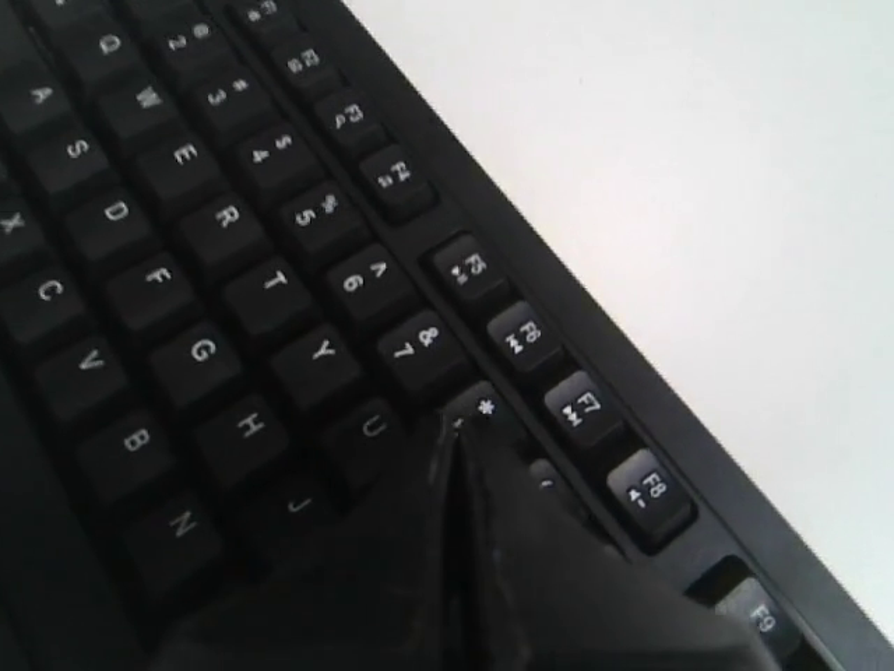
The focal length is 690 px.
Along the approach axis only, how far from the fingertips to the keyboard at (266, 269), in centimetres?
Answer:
3.9 centimetres
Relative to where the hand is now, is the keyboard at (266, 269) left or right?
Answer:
Left
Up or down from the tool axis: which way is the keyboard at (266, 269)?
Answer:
Up
